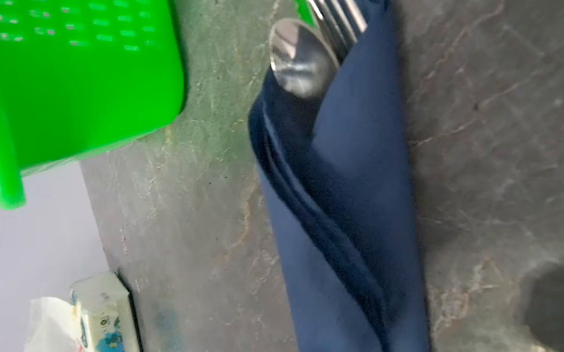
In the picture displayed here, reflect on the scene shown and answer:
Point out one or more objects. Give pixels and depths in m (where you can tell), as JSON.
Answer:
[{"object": "utensils", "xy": [313, 40], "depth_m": 0.124}, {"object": "paper napkin", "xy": [344, 234]}]

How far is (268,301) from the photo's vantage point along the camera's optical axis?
8.64 inches

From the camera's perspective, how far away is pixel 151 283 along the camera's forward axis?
43.7 cm

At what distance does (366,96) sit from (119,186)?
0.416 metres

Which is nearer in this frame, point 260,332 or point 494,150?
point 494,150

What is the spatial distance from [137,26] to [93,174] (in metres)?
0.404

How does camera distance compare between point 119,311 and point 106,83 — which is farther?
point 119,311

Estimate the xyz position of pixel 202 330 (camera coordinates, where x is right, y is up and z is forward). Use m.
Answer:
(-0.064, -0.126, 0.330)

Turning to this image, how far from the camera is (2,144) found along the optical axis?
180 mm

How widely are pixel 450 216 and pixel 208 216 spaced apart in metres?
0.193

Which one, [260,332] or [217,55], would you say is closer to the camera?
[217,55]

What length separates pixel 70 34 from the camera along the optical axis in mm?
201

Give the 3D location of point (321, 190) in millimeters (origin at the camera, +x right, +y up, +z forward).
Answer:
(14, -4, 120)

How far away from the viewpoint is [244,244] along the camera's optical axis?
0.231 metres

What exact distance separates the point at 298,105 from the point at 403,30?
4.2 cm

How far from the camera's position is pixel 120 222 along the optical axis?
0.502 meters

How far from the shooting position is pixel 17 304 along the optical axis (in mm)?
622

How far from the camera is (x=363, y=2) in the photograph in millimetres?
115
